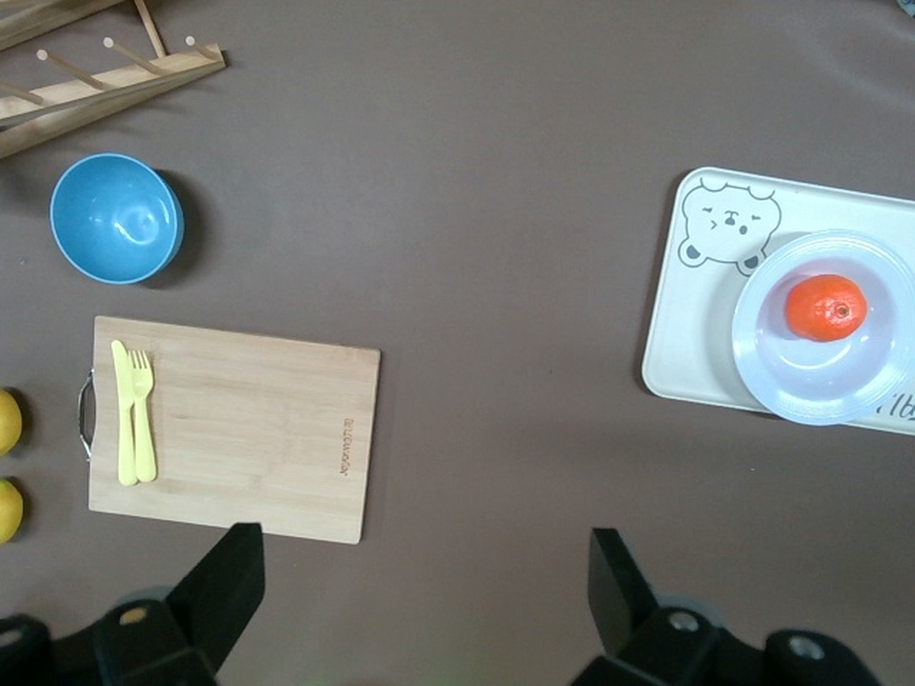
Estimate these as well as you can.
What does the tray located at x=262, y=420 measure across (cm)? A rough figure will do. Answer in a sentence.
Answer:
In reality, the tray located at x=262, y=420 is 33 centimeters wide.
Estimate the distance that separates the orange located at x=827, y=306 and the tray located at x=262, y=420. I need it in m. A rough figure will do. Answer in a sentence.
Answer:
The distance of the orange located at x=827, y=306 from the tray located at x=262, y=420 is about 0.64 meters.
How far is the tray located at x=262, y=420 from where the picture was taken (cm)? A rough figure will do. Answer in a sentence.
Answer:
The estimated depth of the tray located at x=262, y=420 from the camera is 65 centimeters.
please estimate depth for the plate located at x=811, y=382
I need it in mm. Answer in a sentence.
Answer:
The plate located at x=811, y=382 sits 655 millimeters from the camera.
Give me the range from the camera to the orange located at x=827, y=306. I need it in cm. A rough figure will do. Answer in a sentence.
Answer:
From the viewpoint of this photo, the orange located at x=827, y=306 is 58 centimeters away.
